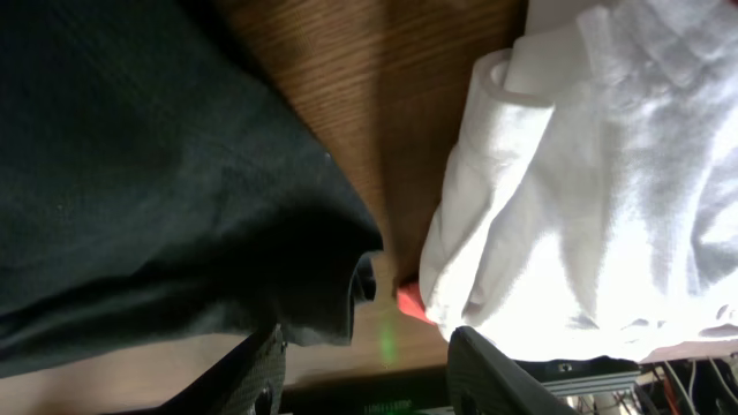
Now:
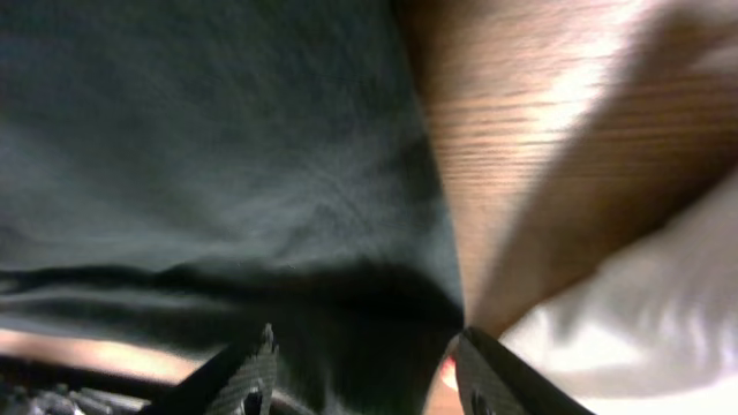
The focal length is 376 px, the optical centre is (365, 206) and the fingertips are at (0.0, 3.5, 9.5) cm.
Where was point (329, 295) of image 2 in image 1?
[265, 244]
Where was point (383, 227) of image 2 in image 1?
[282, 176]
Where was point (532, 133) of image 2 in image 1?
[352, 76]
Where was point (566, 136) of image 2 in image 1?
[374, 73]
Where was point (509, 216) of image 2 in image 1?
[372, 145]
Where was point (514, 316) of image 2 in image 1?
[425, 232]
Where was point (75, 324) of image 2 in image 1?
[74, 345]
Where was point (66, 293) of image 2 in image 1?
[59, 318]
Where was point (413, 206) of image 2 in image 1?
[296, 153]
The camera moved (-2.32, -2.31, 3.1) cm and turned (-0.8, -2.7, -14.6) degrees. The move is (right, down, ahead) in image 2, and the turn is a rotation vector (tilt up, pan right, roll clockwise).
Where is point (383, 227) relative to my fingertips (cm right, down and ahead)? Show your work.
Same point in image 1: (282, 176)
Lens distortion: small
Without the rotation = (282, 176) rotated by (0.8, 2.7, 14.6) degrees = (311, 153)
Shift in y = 153 - 227 = -74 px
Pixels from centre = 153 - 206 = -53 px
Depth = (focal length × move down - pixels from centre × move ahead) / shift = (376 × (-2.31) - (-53) × 3.1) / (-74) = (-868.56 - (-164.3)) / (-74) = -704.26 / (-74) = 9.5 cm
Right of the camera = (x - centre x) × depth / focal length = (383 - 365) × 9.5 / 376 = 0.5 cm
Down from the camera = (y - centre y) × depth / focal length = (227 - 206) × 9.5 / 376 = 0.5 cm
From the fingertips = (right, down, depth) - fingertips = (0.5, 0.5, 9.5) - (0.0, 3.5, 9.5) = (0.5, -3.0, 0.0) cm
If I closed now, would that point be between the fingertips? no
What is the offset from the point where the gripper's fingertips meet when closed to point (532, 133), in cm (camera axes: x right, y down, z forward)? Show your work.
Same point in image 1: (352, 76)
Lens distortion: small
Without the rotation = (352, 76) rotated by (0.8, 2.7, 14.6) degrees = (404, 73)
Shift in x = 404 - 532 = -128 px
Pixels from centre = 404 - 365 = 39 px
Depth = (focal length × move right - pixels from centre × move ahead) / shift = (376 × (-2.32) - 39 × 3.1) / (-128) = (-872.32 - 120.9) / (-128) = -993.22 / (-128) = 7.8 cm
Right of the camera = (x - centre x) × depth / focal length = (532 - 365) × 7.8 / 376 = 3.5 cm
Down from the camera = (y - centre y) × depth / focal length = (133 - 206) × 7.8 / 376 = -1.5 cm
From the fingertips = (right, down, depth) - fingertips = (3.5, -1.5, 7.8) - (0.0, 3.5, 9.5) = (3.5, -5.0, -1.7) cm
If I closed now, would that point be between the fingertips? no
